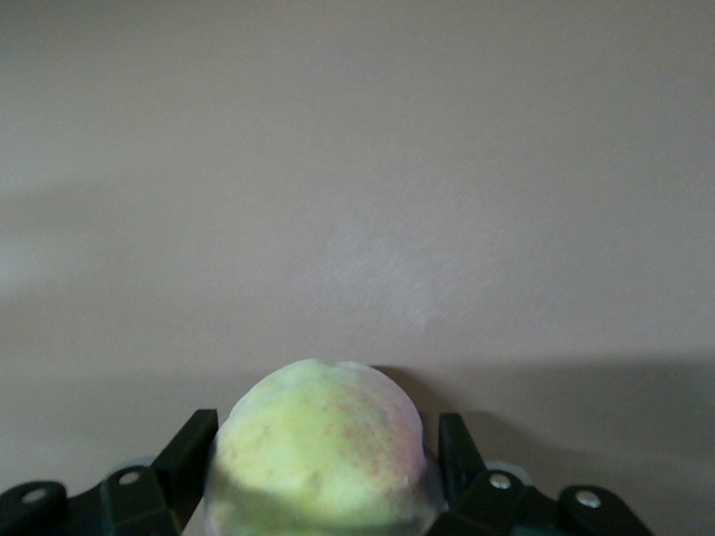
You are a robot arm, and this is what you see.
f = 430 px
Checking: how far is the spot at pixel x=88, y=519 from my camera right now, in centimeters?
10.2
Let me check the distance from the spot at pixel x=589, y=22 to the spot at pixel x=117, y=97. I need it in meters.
0.247
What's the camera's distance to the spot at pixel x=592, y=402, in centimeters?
15.3
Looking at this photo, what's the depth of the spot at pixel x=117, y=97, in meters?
0.251
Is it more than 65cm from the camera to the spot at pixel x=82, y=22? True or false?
false
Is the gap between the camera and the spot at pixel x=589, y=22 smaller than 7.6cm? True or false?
false
